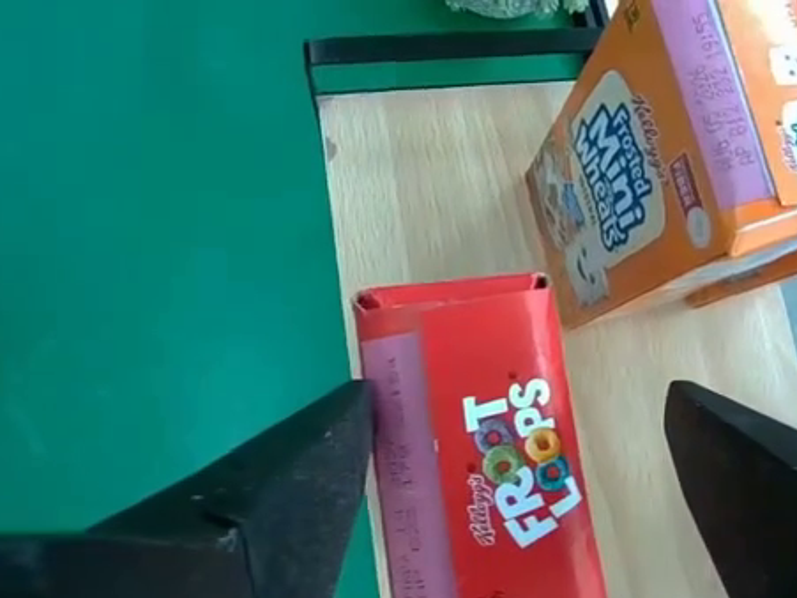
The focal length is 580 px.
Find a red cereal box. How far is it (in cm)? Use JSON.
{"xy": [478, 469], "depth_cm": 10.5}
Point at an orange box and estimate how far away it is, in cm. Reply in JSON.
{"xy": [695, 176], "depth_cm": 13.7}
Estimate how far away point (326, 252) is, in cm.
38.4
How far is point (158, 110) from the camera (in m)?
0.380
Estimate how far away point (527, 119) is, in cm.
25.9
